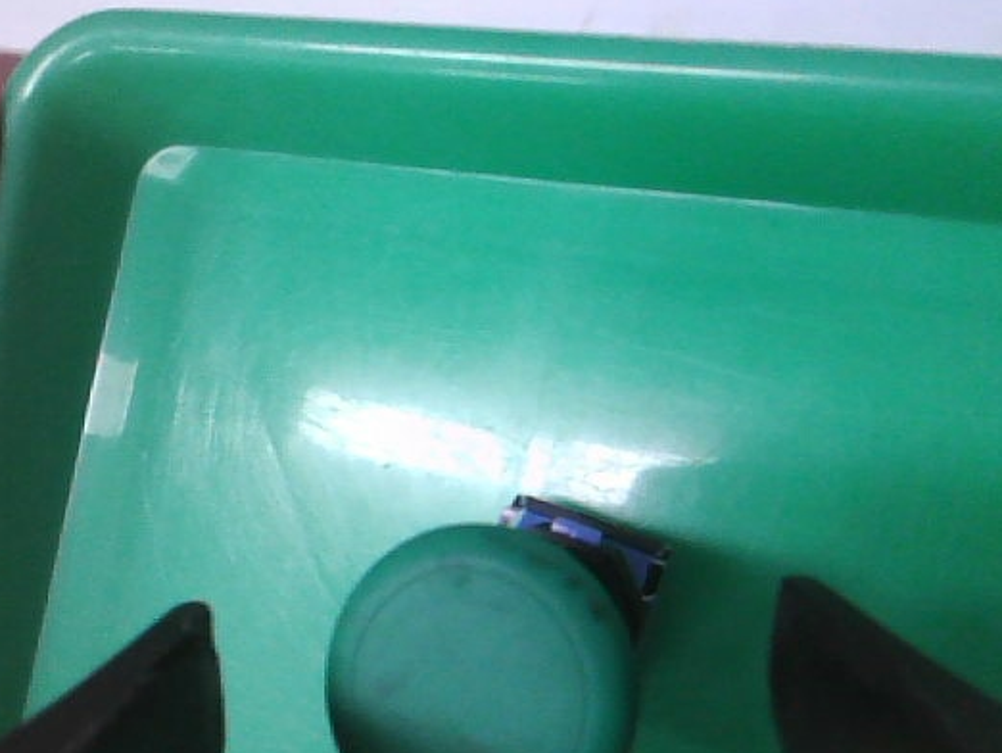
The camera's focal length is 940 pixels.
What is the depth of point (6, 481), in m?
0.20
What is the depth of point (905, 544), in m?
0.17
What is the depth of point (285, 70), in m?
0.19
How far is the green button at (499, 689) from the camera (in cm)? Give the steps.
Real size ~ 3.7 cm
Opposite edges: (329, 689), (632, 689)
Apparent size = 632 - 329 = 303 px
Depth = focal length * real size / apparent size = 940 * 3.7 / 303 = 11.5 cm
